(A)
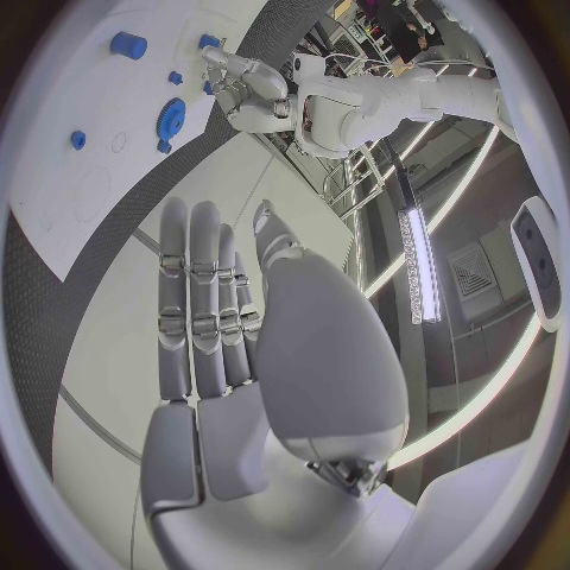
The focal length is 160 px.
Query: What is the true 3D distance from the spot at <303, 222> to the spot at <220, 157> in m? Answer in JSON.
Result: {"answer_m": 0.77}
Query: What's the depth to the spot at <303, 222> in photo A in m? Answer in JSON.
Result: {"answer_m": 1.26}
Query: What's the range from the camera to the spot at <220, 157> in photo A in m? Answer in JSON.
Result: {"answer_m": 1.00}
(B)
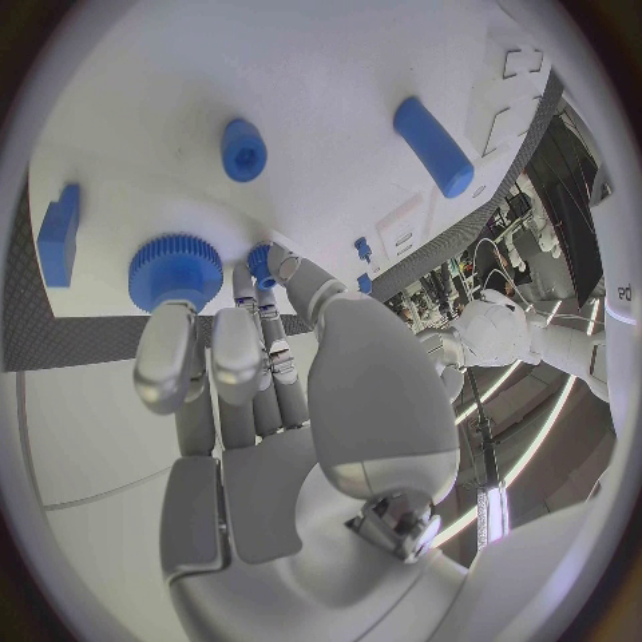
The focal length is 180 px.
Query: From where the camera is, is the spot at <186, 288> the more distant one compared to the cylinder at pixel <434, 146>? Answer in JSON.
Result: {"answer": true}
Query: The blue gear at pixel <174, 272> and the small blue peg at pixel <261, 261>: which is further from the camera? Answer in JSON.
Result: {"answer": "small blue peg"}
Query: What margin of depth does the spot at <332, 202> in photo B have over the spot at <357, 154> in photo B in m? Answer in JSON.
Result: {"answer_m": 0.03}
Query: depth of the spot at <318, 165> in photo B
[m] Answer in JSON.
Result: {"answer_m": 0.08}
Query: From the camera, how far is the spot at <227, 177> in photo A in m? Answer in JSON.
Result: {"answer_m": 1.07}
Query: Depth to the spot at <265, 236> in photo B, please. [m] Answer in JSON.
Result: {"answer_m": 0.11}
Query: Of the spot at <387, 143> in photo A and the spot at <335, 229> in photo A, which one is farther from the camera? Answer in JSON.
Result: {"answer": "spot at <335, 229> in photo A"}
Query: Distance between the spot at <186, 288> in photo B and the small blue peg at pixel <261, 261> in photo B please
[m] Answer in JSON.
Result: {"answer_m": 0.05}
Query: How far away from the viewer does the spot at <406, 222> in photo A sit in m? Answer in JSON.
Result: {"answer_m": 0.50}
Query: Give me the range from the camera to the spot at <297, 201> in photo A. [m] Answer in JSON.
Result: {"answer_m": 1.23}
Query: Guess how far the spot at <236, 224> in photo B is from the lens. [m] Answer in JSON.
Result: {"answer_m": 0.09}
